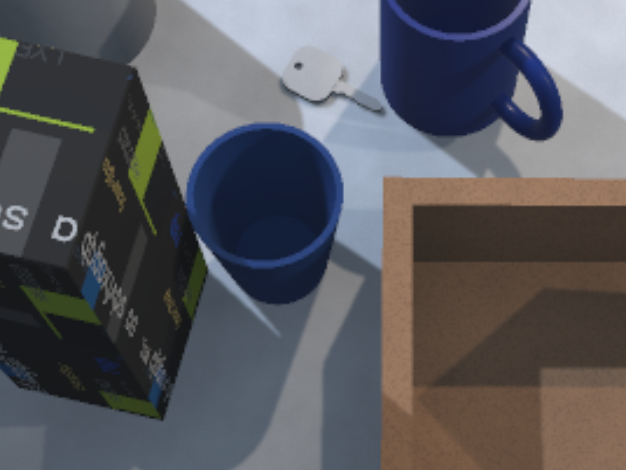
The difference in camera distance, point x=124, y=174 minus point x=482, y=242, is -14 centimeters.
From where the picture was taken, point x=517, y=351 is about 66 centimeters away.
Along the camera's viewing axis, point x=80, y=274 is 49 centimeters out.
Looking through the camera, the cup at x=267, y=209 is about 68 centimeters away.
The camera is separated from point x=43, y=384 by 65 centimeters.
